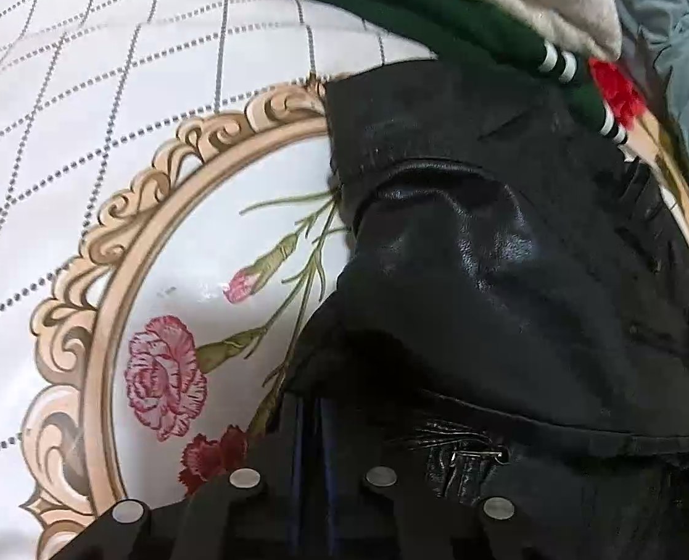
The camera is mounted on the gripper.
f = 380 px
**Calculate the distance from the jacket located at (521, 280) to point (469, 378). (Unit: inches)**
2.3 inches.

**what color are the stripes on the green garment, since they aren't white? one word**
white

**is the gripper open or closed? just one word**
closed

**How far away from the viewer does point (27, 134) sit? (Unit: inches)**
5.0 inches.

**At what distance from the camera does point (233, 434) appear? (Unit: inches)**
4.9 inches.

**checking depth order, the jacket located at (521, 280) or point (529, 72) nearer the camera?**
The jacket located at (521, 280).

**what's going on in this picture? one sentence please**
a black gripper is over a shiny black leather garment lying on white fabric printed with flowers and an ornate oval frame, with some other clothes nearby.

